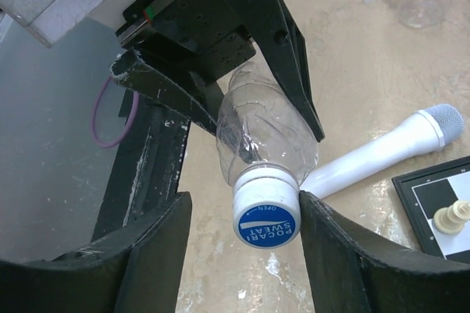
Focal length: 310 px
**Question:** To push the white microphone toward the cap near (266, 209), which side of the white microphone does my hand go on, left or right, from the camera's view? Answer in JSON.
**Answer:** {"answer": "right"}

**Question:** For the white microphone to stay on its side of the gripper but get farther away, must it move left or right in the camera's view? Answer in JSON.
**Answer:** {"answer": "right"}

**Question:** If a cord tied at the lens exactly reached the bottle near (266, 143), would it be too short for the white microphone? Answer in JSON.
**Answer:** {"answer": "yes"}

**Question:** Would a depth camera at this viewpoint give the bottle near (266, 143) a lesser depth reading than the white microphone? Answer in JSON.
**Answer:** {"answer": "yes"}

